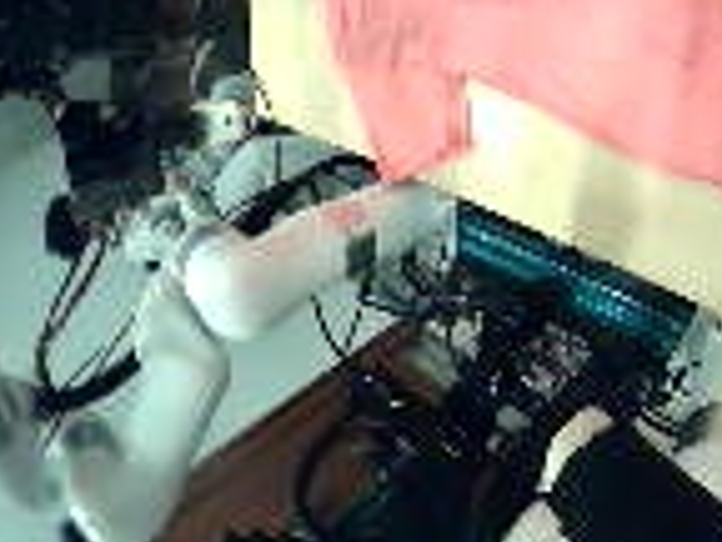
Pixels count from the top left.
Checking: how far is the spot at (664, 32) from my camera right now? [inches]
6.9in

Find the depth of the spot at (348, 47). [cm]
46.1cm

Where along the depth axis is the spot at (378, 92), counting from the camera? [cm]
45.0cm

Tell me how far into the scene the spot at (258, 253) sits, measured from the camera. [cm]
38.9cm

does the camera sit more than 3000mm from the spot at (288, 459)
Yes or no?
No

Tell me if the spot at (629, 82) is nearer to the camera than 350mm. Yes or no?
Yes

